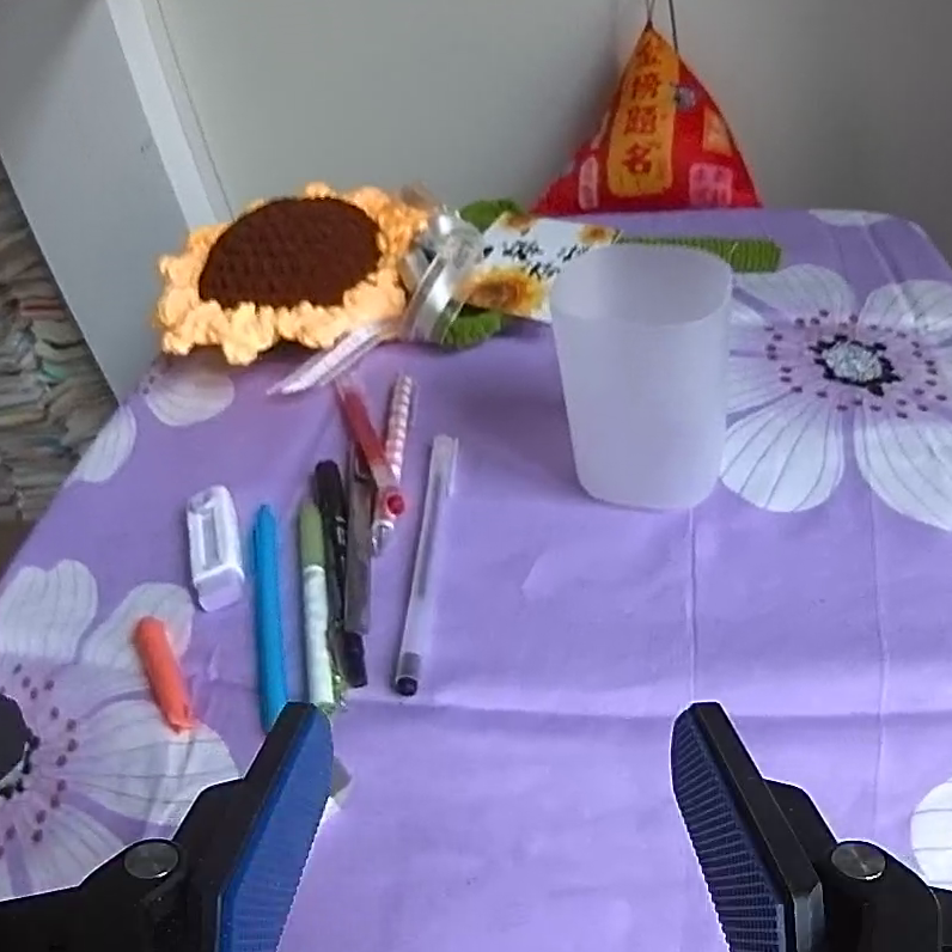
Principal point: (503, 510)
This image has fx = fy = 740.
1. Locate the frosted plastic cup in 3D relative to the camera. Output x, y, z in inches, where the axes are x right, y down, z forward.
[2.3, -2.6, 9.9]
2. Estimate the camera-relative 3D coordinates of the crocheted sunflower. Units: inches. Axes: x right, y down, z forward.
[-4.7, -6.4, 17.0]
